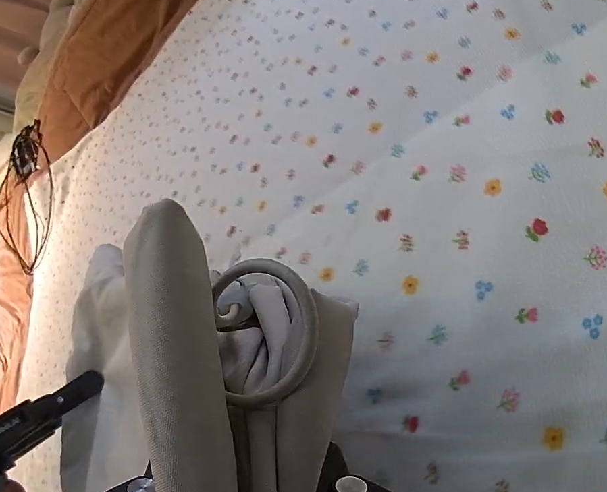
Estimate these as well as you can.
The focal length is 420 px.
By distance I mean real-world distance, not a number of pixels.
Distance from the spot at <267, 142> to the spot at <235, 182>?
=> 0.038 m
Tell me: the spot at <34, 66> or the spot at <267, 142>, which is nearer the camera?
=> the spot at <267, 142>
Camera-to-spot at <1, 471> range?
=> 0.187 m
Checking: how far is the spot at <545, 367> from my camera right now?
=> 0.106 m
